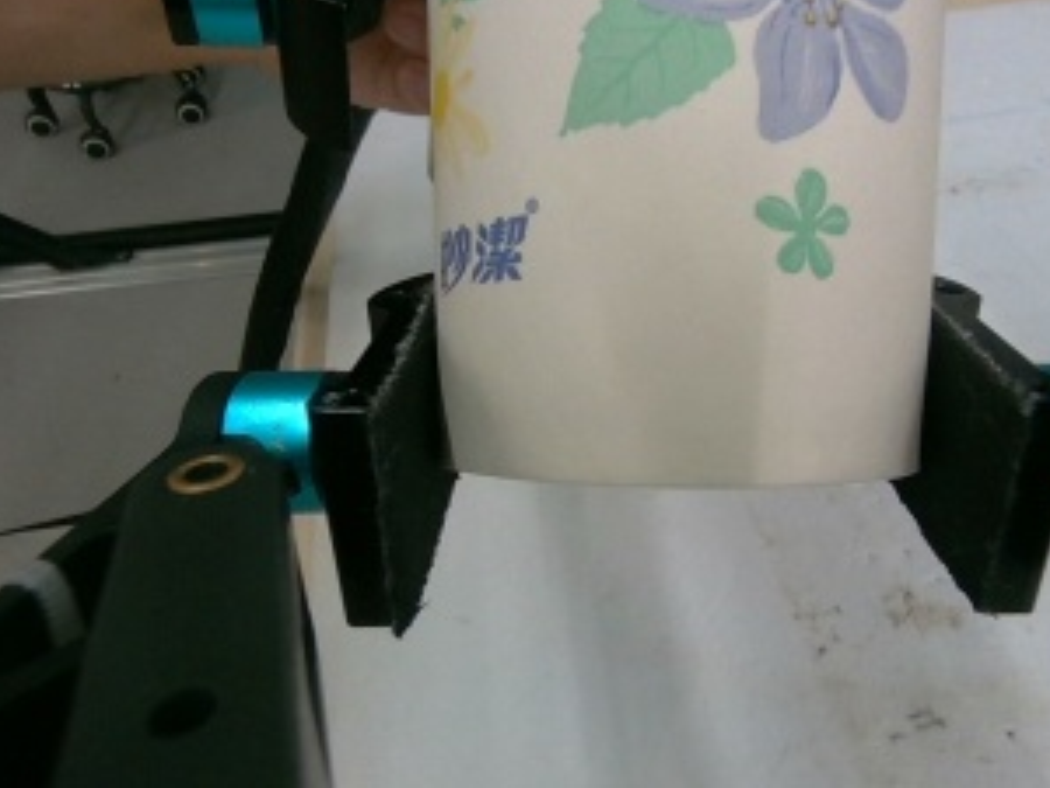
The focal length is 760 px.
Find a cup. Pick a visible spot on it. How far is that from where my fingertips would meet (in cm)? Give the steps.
Where the fingertips would meet: pixel (665, 410), depth: about 11.2 cm
Cup: pixel (684, 92), depth: about 7.2 cm
Forward = object depth - fingertip depth = 7.2 - 11.2 = -4.0 cm
Right of the fingertips: about -0.1 cm
Down from the fingertips: about -3.2 cm
Total distance = sqrt(forward^2 + right^2 + down^2) = sqrt((-4.0)^2 + (-0.1)^2 + (-3.2)^2) = 5.1 cm
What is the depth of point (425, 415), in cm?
8.9
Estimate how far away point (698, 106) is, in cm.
7.2
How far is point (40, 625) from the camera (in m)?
0.07
